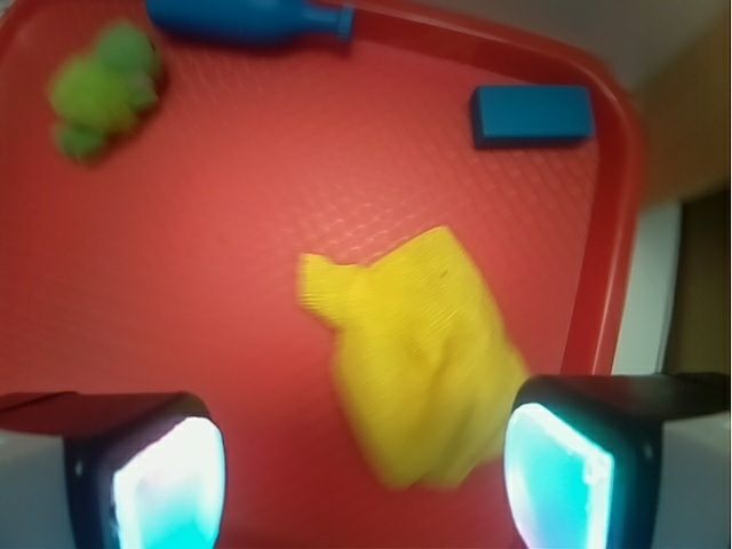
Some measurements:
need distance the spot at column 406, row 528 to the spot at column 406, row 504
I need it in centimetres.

1.3 cm.

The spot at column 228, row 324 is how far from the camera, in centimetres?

21.0 cm.

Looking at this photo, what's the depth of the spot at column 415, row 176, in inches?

8.8 in.

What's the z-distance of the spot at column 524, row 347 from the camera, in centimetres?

21.2 cm.

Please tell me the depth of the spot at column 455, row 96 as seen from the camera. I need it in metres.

0.229 m.

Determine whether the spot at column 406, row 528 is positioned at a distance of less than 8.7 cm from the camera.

Nope.

